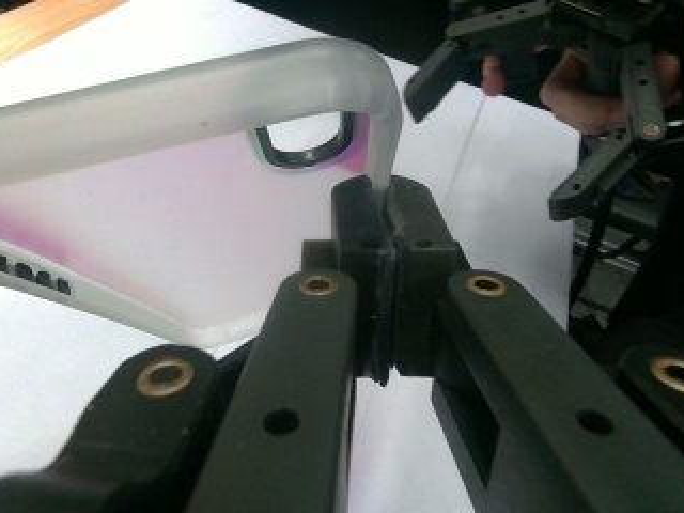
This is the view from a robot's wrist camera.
i need the depth for point (157, 116)
a: 4.9 cm
b: 8.3 cm

b

Judge whether point (75, 392) lies more than 10 cm away from the camera.
a: Yes
b: No

a

Compute the norm of the vector from point (678, 103) to point (573, 97).
a: 6.5 cm
b: 9.1 cm
c: 4.6 cm
d: 3.3 cm

c

Measured from the camera, is point (573, 97) farther than point (556, 142)?
a: Yes
b: No

b

